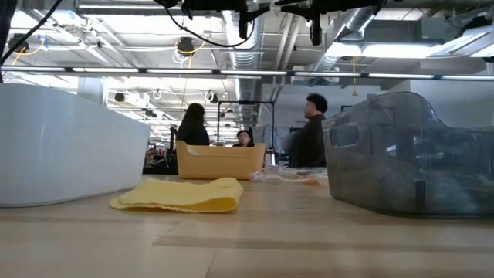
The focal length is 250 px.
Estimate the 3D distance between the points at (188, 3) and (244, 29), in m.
0.135
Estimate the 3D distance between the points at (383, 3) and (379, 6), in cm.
0.8
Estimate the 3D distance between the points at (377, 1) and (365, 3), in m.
0.021
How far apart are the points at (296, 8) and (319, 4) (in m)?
0.066
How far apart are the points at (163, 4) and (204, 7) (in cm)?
8.9
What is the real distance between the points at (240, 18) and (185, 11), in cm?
12.9
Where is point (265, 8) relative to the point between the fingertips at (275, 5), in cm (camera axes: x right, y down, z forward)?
-1.8, -0.7, 2.6
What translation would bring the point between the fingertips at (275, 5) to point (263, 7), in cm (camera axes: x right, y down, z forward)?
-2.4, -0.8, 2.1
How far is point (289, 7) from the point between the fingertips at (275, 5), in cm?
3.3
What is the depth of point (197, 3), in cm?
55.7
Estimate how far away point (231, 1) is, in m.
0.553
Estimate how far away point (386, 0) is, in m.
0.497
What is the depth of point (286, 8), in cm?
53.9
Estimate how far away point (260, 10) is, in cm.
57.4
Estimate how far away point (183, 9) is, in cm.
56.3
